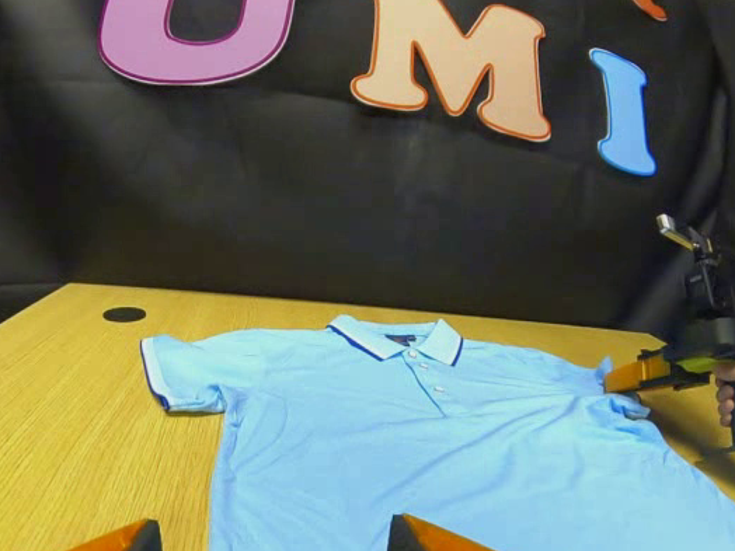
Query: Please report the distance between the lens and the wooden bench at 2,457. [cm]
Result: Approximately 18.7 cm.
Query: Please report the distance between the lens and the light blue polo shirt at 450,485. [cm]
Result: Approximately 25.5 cm.
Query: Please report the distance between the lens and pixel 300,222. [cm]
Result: Approximately 59.6 cm.
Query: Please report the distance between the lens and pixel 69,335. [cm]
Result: Approximately 39.4 cm.
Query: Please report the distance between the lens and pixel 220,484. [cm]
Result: Approximately 22.2 cm.
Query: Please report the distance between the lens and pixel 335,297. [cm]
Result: Approximately 63.2 cm.
